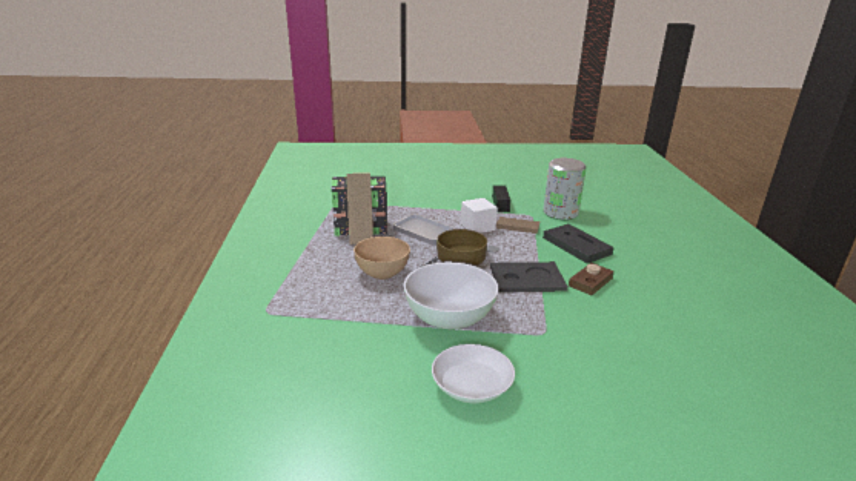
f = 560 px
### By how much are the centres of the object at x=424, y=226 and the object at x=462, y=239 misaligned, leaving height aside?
11 cm

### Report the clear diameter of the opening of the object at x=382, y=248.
9 cm

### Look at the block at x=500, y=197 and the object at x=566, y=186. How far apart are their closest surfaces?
7 cm

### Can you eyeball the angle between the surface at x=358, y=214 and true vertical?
19 deg

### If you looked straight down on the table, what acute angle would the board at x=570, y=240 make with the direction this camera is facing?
32 deg

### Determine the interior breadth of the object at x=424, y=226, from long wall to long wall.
6 cm

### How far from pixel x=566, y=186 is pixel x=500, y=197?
14 cm

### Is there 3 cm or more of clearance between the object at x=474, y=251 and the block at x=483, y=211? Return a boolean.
true

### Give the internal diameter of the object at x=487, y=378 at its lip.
10 cm

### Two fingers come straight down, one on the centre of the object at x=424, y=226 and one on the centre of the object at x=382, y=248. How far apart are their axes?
17 cm

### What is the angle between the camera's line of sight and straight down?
63 deg

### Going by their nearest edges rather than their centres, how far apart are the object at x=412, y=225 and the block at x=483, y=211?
3 cm

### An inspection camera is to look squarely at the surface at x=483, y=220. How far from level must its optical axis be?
0 deg

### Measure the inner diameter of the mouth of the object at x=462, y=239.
8 cm

